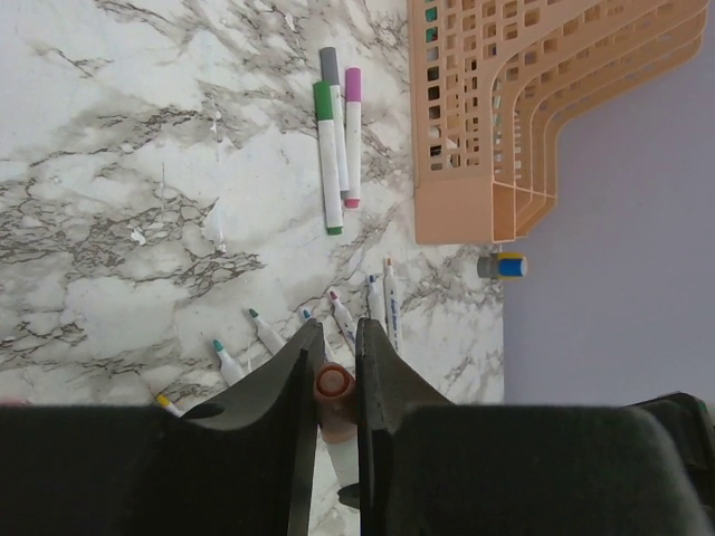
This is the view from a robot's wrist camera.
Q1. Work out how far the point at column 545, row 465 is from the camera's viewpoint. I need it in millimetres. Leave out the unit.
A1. 32

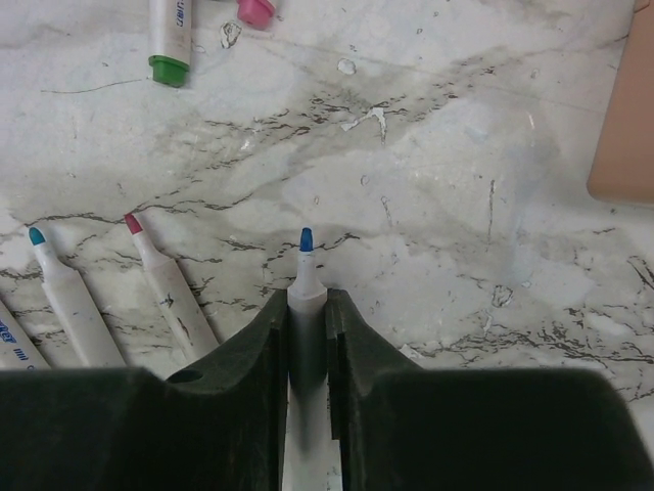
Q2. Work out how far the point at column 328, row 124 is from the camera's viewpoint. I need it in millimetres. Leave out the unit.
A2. 143

